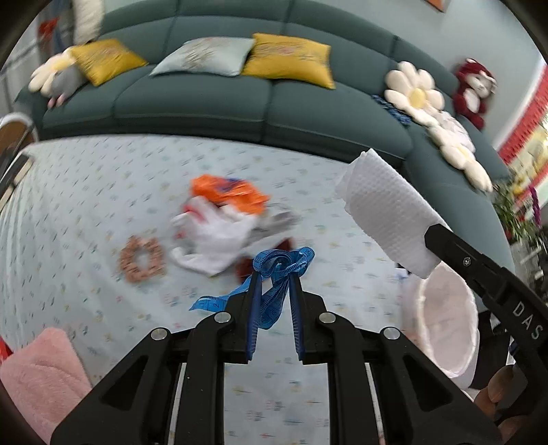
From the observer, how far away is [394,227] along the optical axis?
129 mm

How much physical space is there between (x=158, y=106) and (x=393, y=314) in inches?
38.72

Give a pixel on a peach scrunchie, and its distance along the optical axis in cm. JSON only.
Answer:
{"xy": [141, 259], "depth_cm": 26.5}

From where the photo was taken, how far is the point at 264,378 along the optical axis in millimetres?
216

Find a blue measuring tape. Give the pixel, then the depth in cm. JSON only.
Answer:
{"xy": [281, 265], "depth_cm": 12.3}

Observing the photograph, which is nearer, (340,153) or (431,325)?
(431,325)

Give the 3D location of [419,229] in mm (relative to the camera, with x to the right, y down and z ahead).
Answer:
(96, 5, 117)

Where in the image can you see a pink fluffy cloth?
(38, 369)

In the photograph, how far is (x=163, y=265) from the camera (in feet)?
0.882

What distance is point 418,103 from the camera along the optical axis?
992 millimetres

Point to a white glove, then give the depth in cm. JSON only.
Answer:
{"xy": [215, 236], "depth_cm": 27.5}

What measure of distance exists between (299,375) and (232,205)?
25.6 cm

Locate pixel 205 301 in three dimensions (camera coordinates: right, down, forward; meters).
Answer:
(-0.049, 0.056, 0.138)

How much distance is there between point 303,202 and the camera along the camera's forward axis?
0.383m

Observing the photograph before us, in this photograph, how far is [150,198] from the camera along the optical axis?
0.324m

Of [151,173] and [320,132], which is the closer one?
[151,173]

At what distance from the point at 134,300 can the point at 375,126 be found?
0.984 metres

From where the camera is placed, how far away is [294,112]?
2.389 feet

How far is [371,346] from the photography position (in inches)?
2.59

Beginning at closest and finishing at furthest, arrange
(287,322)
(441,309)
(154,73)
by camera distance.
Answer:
1. (287,322)
2. (441,309)
3. (154,73)

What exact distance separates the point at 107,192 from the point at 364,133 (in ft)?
2.926

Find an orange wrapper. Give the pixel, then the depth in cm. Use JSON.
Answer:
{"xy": [229, 191], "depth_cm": 30.7}

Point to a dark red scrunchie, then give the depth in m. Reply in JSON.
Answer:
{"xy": [245, 267], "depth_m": 0.257}
